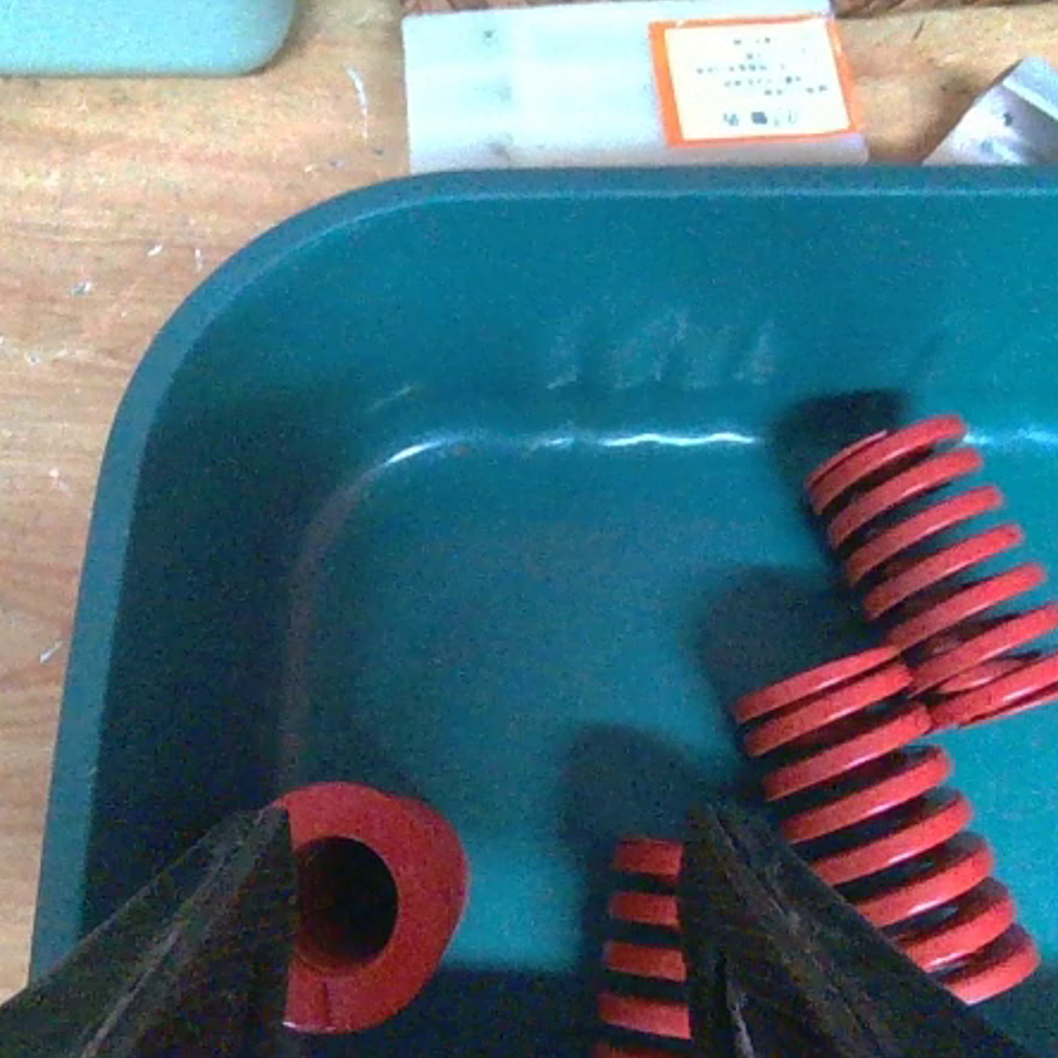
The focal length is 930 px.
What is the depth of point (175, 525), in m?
0.131
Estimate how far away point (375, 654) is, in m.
0.175
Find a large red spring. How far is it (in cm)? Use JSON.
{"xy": [892, 503], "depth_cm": 15.9}
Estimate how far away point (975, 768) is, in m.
0.168
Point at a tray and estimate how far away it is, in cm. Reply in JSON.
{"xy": [451, 537], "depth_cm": 18.2}
